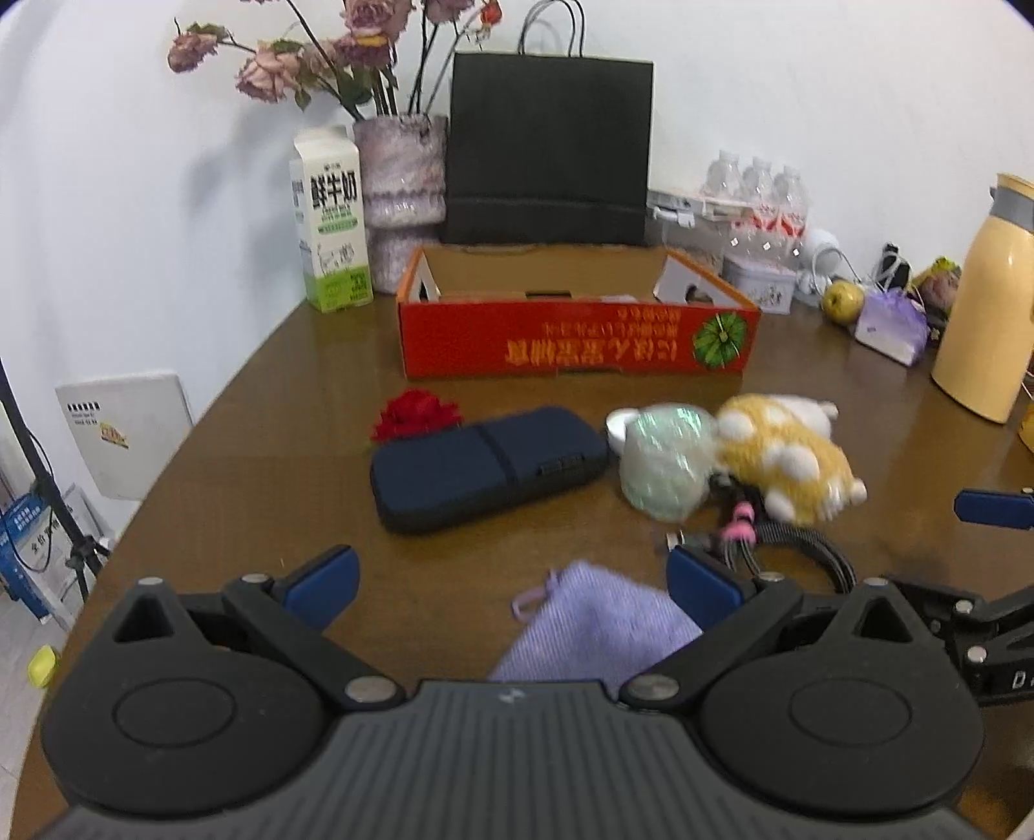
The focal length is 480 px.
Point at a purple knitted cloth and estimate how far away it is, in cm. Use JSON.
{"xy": [594, 630], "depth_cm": 19.9}
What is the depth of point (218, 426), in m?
0.348
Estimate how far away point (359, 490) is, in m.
0.291
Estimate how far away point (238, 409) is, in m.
0.369
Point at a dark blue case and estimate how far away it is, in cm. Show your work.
Pixel: (488, 468)
Edge pixels: (373, 496), (605, 440)
Size in pixels = √((605 − 373)² + (496 − 440)²) = 239 px
Actual size ≈ 13.9 cm
Depth = focal length × actual size / size in pixels = 480 × 13.9 / 239 = 27.9 cm
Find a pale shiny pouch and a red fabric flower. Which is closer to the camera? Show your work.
Pale shiny pouch: at (665, 462), depth ≈ 25.0 cm
Red fabric flower: at (417, 417), depth ≈ 30.0 cm
Depths: 25.0 < 30.0
Closer: pale shiny pouch
